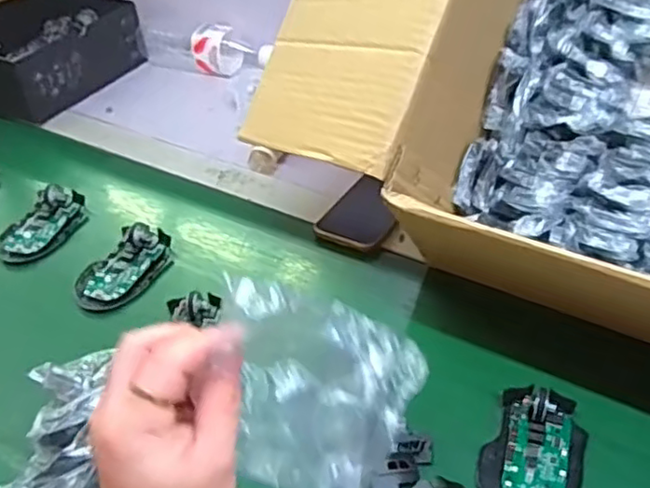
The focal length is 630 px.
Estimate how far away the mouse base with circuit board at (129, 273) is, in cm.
64.9
